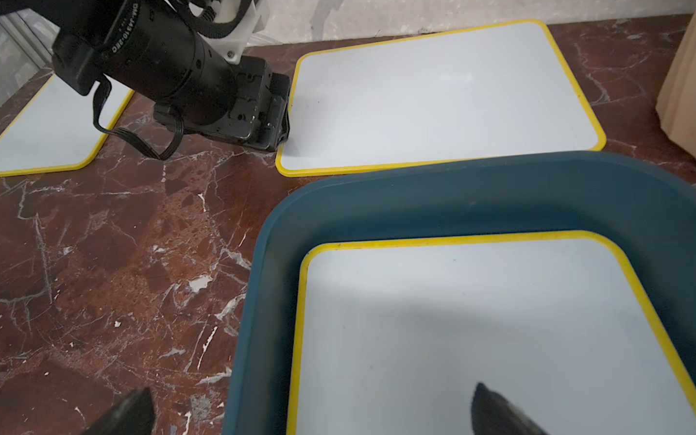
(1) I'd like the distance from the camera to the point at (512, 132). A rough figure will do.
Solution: about 33 cm
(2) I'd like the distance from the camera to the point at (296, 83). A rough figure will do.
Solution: about 42 cm
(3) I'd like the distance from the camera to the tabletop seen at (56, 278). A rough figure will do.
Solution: about 30 cm
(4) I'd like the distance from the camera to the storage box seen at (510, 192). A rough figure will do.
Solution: about 24 cm
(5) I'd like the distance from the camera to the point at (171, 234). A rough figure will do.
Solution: about 31 cm
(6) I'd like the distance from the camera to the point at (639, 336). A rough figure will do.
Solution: about 21 cm
